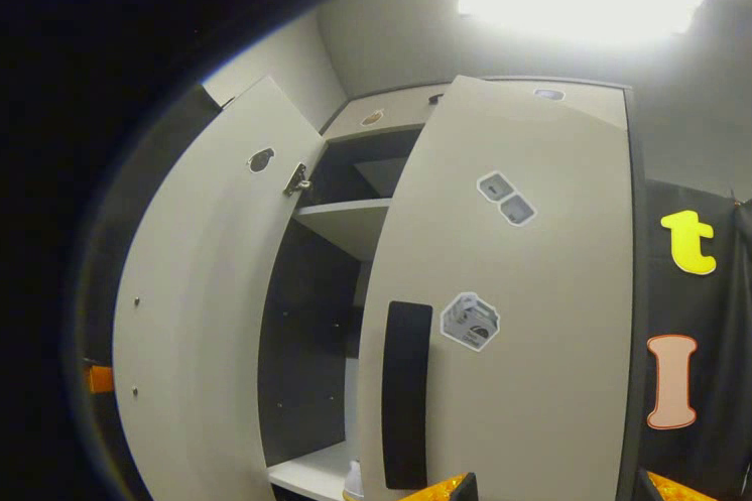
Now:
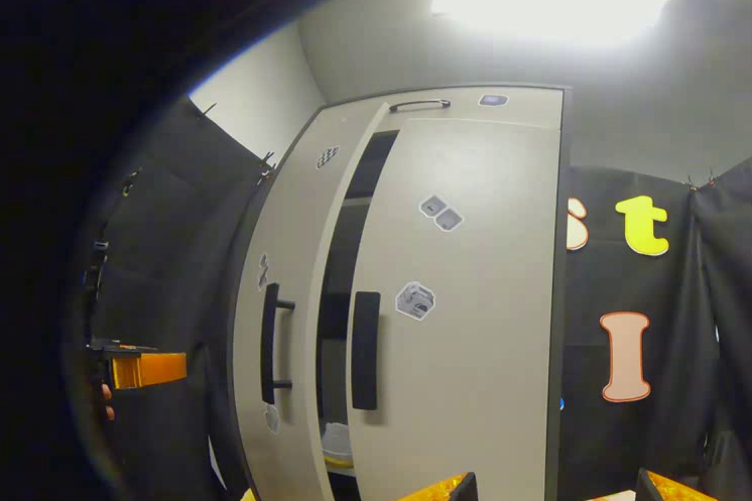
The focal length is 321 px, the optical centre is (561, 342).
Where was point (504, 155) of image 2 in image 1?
[572, 151]
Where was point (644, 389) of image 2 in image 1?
[690, 416]
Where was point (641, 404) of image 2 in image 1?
[686, 431]
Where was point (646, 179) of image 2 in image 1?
[691, 193]
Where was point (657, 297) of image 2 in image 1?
[705, 319]
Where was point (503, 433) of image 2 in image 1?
[572, 483]
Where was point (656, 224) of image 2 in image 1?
[703, 240]
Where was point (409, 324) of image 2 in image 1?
[464, 351]
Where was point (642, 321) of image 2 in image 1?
[690, 344]
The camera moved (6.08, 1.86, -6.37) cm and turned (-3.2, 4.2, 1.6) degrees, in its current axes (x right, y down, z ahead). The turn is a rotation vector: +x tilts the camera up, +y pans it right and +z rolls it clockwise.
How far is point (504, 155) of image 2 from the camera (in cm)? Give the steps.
Same point in image 1: (572, 151)
Lens distortion: too large to triangulate
Depth by eye ≈ 36.2 cm
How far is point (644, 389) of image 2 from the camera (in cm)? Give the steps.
Same point in image 1: (690, 416)
Lens distortion: too large to triangulate
Depth by eye ≈ 102.4 cm
